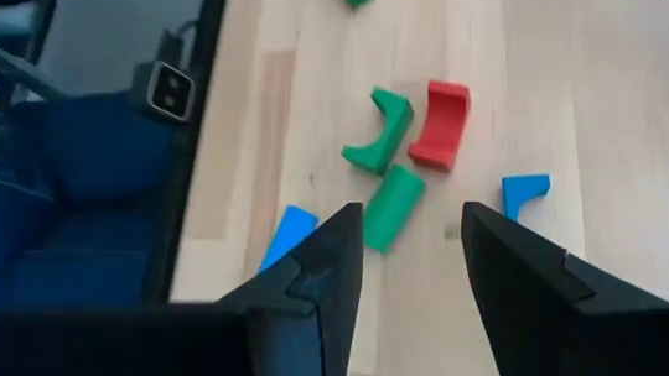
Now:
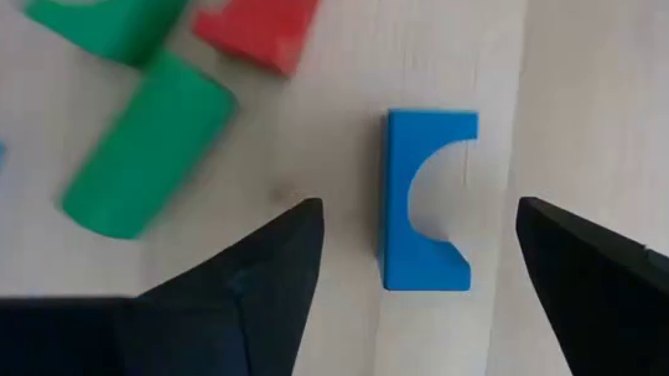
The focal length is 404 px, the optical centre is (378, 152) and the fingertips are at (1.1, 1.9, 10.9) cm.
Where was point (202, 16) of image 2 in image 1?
[410, 145]
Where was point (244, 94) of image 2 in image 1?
[428, 181]
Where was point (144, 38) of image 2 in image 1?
[386, 161]
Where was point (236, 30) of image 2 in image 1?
[424, 149]
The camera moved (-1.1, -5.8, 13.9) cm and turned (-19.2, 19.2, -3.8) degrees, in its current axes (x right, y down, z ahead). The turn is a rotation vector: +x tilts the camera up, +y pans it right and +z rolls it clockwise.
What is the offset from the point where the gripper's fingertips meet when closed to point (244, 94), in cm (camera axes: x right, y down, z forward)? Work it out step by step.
Same point in image 1: (428, 181)
Lens distortion: small
Corrected for the turn = (428, 181) rotated by (19.2, -19.2, 3.8) degrees = (292, 40)
Shift in y = 40 − 94 = -54 px
Pixels from centre = 40 − 152 = -112 px
Depth = (focal length × move down − pixels from centre × move ahead) / shift = (404 × (-5.8) − (-112) × 13.9) / (-54) = (-2343.2 − (-1556.8)) / (-54) = -786.4 / (-54) = 14.6 cm
Right of the camera = (x − centre x) × depth / focal length = (244 − 378) × 14.6 / 404 = -4.8 cm
Down from the camera = (y − centre y) × depth / focal length = (94 − 152) × 14.6 / 404 = -2.1 cm
Offset = (right, down, depth) − fingertips = (-4.8, -2.1, 14.6) − (1.1, 1.9, 10.9) = (-5.9, -4.0, 3.7) cm
Between the fingers? no
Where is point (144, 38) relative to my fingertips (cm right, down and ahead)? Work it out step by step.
Same point in image 1: (386, 161)
Lens distortion: small
Corrected for the turn = (386, 161) rotated by (19.2, -19.2, 3.8) degrees = (246, 12)
Shift in x = 246 − 144 = 102 px
Pixels from centre = 246 − 378 = -132 px
Depth = (focal length × move right − pixels from centre × move ahead) / shift = (404 × (-1.1) − (-132) × 13.9) / 102 = (-444.4 − (-1834.8)) / 102 = 1390.4 / 102 = 13.6 cm
Right of the camera = (x − centre x) × depth / focal length = (144 − 378) × 13.6 / 404 = -7.9 cm
Down from the camera = (y − centre y) × depth / focal length = (38 − 152) × 13.6 / 404 = -3.8 cm
Offset = (right, down, depth) − fingertips = (-7.9, -3.8, 13.6) − (1.1, 1.9, 10.9) = (-9.0, -5.7, 2.7) cm
Between the fingers? no
